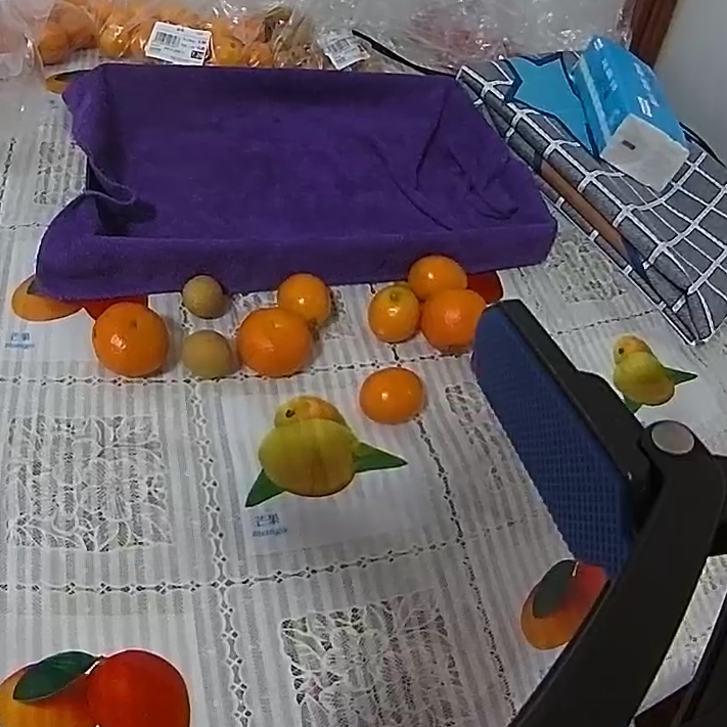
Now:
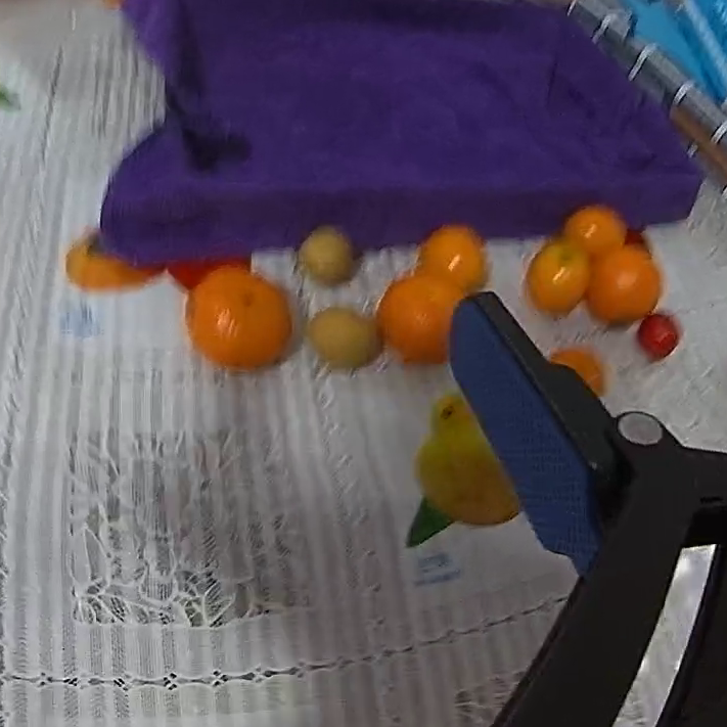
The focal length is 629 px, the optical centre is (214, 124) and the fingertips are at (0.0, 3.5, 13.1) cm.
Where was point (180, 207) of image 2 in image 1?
[93, 260]
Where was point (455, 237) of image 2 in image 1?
[303, 282]
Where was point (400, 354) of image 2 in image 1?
[252, 369]
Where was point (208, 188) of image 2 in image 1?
[115, 245]
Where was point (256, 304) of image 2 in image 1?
[139, 329]
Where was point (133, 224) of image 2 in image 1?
[58, 272]
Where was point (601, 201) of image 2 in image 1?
[444, 251]
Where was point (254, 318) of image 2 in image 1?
[137, 339]
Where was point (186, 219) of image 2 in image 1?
[98, 269]
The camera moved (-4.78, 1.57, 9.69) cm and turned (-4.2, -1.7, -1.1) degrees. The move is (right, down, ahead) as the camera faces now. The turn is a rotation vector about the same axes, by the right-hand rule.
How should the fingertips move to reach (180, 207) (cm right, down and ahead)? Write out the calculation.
Same point in image 1: (93, 260)
Lens distortion: too large to triangulate
Depth ~ 26.4 cm
Right of the camera = (x - centre x) * depth / focal length = (180 - 214) * 26.4 / 629 = -1.4 cm
Down from the camera = (y - centre y) * depth / focal length = (207 - 124) * 26.4 / 629 = 3.5 cm
Offset = (right, down, depth) - fingertips = (-1.4, 3.5, 26.4) - (0.0, 3.5, 13.1) = (-1.4, 0.0, 13.3) cm
Between the fingers? no
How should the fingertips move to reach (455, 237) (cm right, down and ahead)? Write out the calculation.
Same point in image 1: (303, 282)
Lens distortion: too large to triangulate
Depth ~ 26.6 cm
Right of the camera ~ 10.9 cm
Down from the camera ~ 5.1 cm
Offset = (right, down, depth) - fingertips = (10.9, 5.1, 26.6) - (0.0, 3.5, 13.1) = (10.9, 1.6, 13.5) cm
Between the fingers? no
